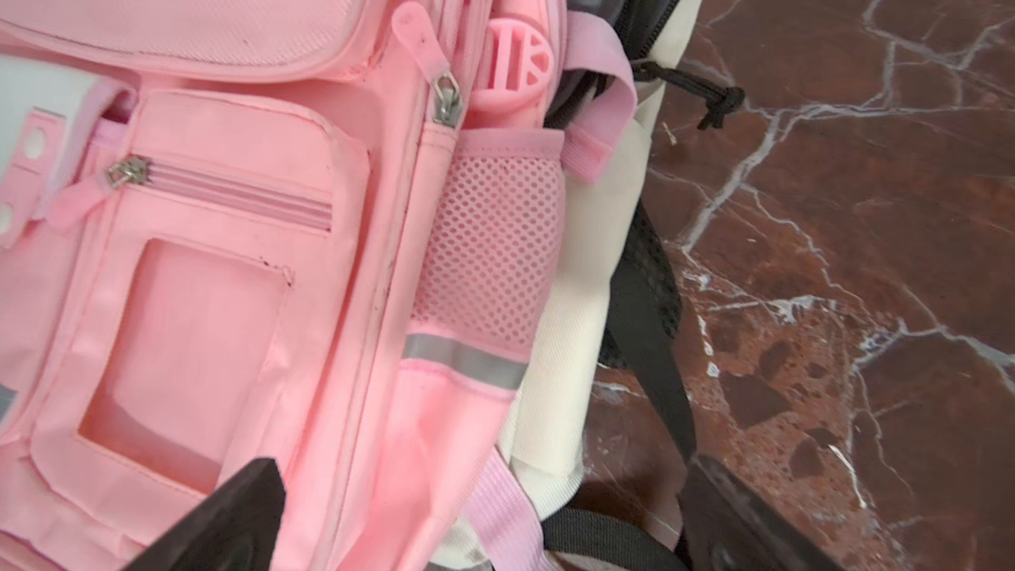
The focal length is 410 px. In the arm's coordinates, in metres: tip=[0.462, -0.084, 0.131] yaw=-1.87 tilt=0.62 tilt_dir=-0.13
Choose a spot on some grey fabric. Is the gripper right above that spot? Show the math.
Grey fabric: pixel (468, 360)
Going straight down, the gripper lands at: (498, 417)
Error right in the image ≈ -0.011 m
Error up in the image ≈ 0.019 m
Image right, in the arm's axes = (cos(yaw), sin(yaw)) = (cos(-1.87), sin(-1.87)) = (-0.295, -0.956)
Image up, in the arm's axes = (-sin(yaw), cos(yaw)) = (0.956, -0.295)
Move = error right · image right + error up · image up = -0.011 · (-0.295, -0.956) + 0.019 · (0.956, -0.295) = (0.021, 0.005) m
Target = tip + move = (0.462, -0.084) + (0.021, 0.005) = (0.483, -0.079) m
Distance to move = √(0.021² + 0.005²) = 0.022 m
Lined up (within 0.02 m)? 0.022 ≥ 0.02, so no
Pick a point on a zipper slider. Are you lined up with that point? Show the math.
Zipper slider: pixel (82, 197)
Going straight down, the gripper lands at: (498, 417)
Error right in the image ≈ -0.162 m
Error up in the image ≈ 0.078 m
Image right, in the arm's axes = (cos(yaw), sin(yaw)) = (cos(-1.87), sin(-1.87)) = (-0.295, -0.956)
Image up, in the arm's axes = (-sin(yaw), cos(yaw)) = (0.956, -0.295)
Move = error right · image right + error up · image up = -0.162 · (-0.295, -0.956) + 0.078 · (0.956, -0.295) = (0.122, 0.132) m
Target = tip + move = (0.462, -0.084) + (0.122, 0.132) = (0.584, 0.048) m
Distance to move = √(0.122² + 0.132²) = 0.180 m
Lined up (within 0.02 m)? 0.180 ≥ 0.02, so no
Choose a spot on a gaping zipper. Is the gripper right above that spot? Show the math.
Gaping zipper: pixel (138, 172)
Going straight down, the gripper lands at: (498, 417)
Error right in the image ≈ -0.139 m
Error up in the image ≈ 0.087 m
Image right, in the arm's axes = (cos(yaw), sin(yaw)) = (cos(-1.87), sin(-1.87)) = (-0.295, -0.956)
Image up, in the arm's axes = (-sin(yaw), cos(yaw)) = (0.956, -0.295)
Move = error right · image right + error up · image up = -0.139 · (-0.295, -0.956) + 0.087 · (0.956, -0.295) = (0.124, 0.107) m
Target = tip + move = (0.462, -0.084) + (0.124, 0.107) = (0.586, 0.023) m
Distance to move = √(0.124² + 0.107²) = 0.164 m
Lined up (within 0.02 m)? 0.164 ≥ 0.02, so no
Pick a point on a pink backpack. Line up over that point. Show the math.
Pink backpack: pixel (232, 174)
Going straight down, the gripper lands at: (498, 417)
Error right in the image ≈ -0.097 m
Error up in the image ≈ 0.083 m
Image right, in the arm's axes = (cos(yaw), sin(yaw)) = (cos(-1.87), sin(-1.87)) = (-0.295, -0.956)
Image up, in the arm's axes = (-sin(yaw), cos(yaw)) = (0.956, -0.295)
Move = error right · image right + error up · image up = -0.097 · (-0.295, -0.956) + 0.083 · (0.956, -0.295) = (0.108, 0.068) m
Target = tip + move = (0.462, -0.084) + (0.108, 0.068) = (0.570, -0.016) m
Distance to move = √(0.108² + 0.068²) = 0.128 m
Lined up already (within 0.02 m)? 0.128 ≥ 0.02, so no
